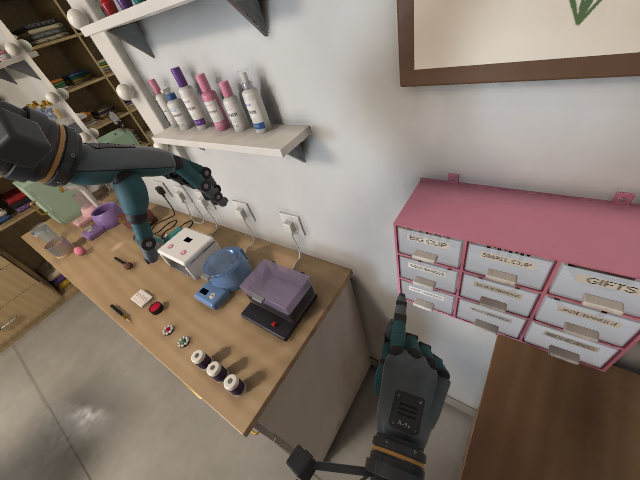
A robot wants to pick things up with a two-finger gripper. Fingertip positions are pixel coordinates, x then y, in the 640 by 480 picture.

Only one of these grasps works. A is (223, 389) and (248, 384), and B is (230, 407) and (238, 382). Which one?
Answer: A

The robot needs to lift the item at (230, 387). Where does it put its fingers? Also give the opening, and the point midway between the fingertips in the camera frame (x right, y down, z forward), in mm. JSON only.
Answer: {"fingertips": [[227, 396], [243, 376]], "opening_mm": 56, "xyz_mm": [-213, 370, 727]}

